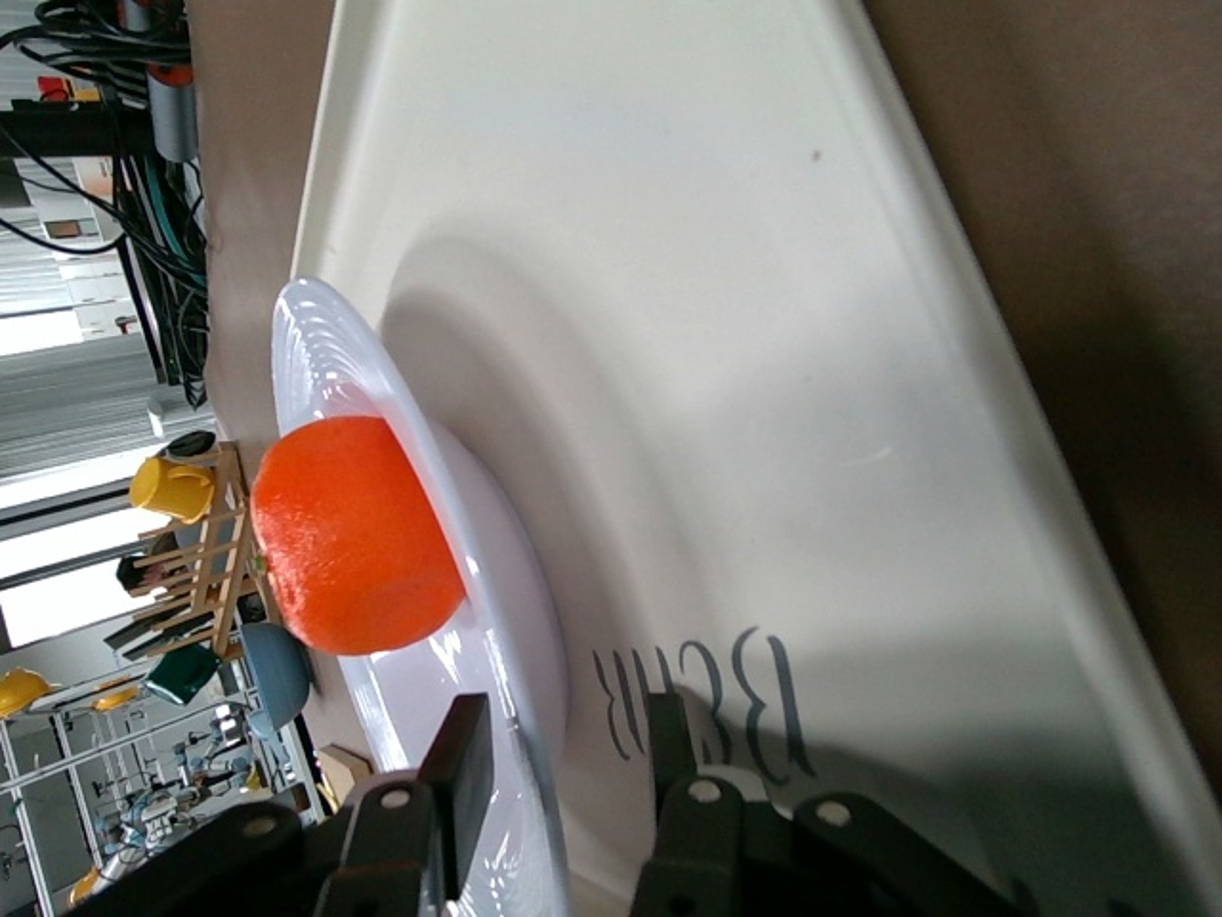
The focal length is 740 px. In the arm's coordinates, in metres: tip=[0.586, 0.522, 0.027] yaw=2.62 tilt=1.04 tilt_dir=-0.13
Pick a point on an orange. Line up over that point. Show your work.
Orange: pixel (354, 535)
Spot straight below the gripper: (645, 692)
Error right in the picture ≈ -0.076 m
Error up in the picture ≈ 0.020 m
Picture right, in the arm's axes = (cos(yaw), sin(yaw)) = (cos(2.62), sin(2.62)) = (-0.867, 0.498)
Picture up, in the arm's axes = (-sin(yaw), cos(yaw)) = (-0.498, -0.867)
Move = error right × picture right + error up × picture up = -0.076 × (-0.867, 0.498) + 0.020 × (-0.498, -0.867) = (0.056, -0.055) m
New position = tip + move = (0.586, 0.522) + (0.056, -0.055) = (0.642, 0.467) m
Distance to move = √(0.056² + (-0.055)²) = 0.078 m
Lined up before moving (within 0.02 m)? 0.078 ≥ 0.02, so no
